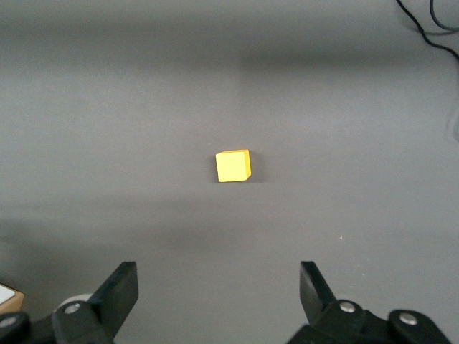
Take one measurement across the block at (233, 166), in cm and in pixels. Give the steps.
True size ~ 5.3 cm
Opposite edges: (232, 151), (235, 181)
Size in pixels = sqrt((235 - 232)**2 + (181 - 151)**2) = 30 px
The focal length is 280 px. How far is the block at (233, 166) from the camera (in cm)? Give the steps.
Depth = focal length * true size / size in pixels = 280 * 5.3 / 30 = 49.5 cm
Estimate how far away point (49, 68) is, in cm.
53.3
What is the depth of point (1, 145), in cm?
56.9
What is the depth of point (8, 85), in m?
0.547
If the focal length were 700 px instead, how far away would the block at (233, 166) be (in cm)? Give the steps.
Depth = focal length * true size / size in pixels = 700 * 5.3 / 30 = 123.7 cm
